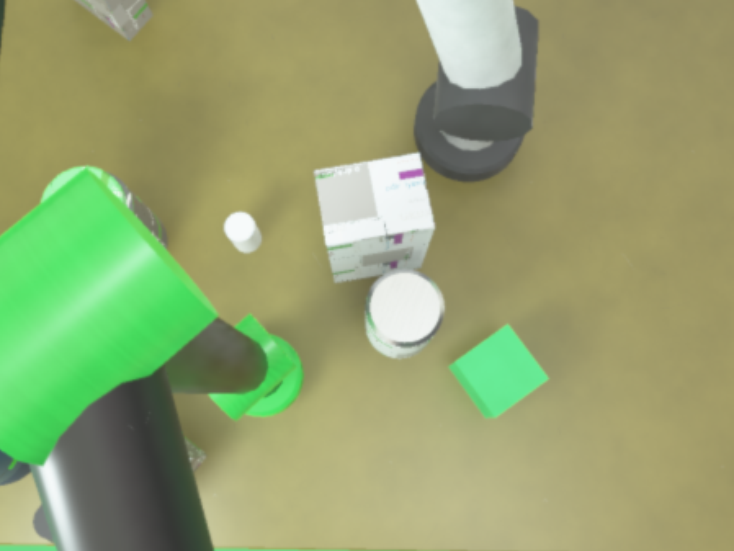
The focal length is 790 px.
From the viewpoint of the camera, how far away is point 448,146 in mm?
775

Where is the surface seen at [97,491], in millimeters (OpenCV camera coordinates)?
(-75, 60, 219)

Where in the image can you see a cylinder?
(242, 232)

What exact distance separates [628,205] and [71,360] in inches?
27.32

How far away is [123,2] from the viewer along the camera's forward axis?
2.553 ft

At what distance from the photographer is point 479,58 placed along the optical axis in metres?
0.58

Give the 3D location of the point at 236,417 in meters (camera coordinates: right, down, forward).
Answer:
(-0.103, 0.111, 0.620)

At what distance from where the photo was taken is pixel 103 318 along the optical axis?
20.3 centimetres

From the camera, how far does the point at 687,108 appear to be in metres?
0.82

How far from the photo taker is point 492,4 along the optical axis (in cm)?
52.6

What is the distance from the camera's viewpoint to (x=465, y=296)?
783 mm

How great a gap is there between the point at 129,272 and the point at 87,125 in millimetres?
674

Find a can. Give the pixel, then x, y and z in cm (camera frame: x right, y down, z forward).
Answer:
(402, 313), at (3.0, 3.1, 65.7)

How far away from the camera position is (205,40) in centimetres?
83.4

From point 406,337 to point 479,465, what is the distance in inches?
7.02
